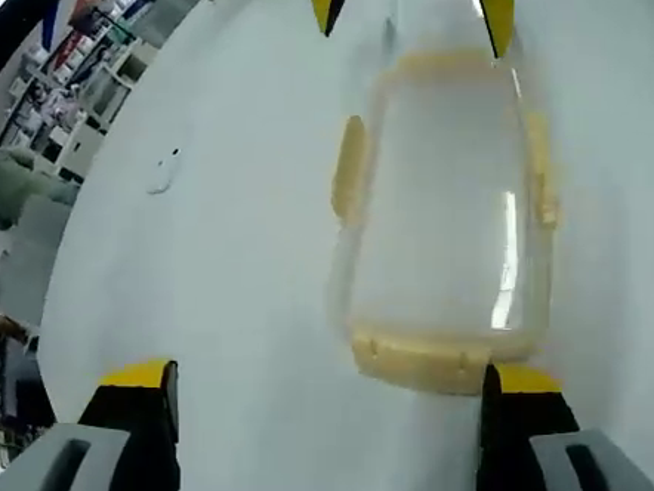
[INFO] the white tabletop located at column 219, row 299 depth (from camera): 21.8 cm
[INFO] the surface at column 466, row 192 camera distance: 15.0 cm
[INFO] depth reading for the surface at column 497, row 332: 12.2 cm
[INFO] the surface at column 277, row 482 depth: 14.8 cm
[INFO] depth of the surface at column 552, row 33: 14.2 cm
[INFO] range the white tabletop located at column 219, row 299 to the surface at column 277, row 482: 13.4 cm
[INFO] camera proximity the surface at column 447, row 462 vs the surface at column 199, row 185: the surface at column 447, row 462
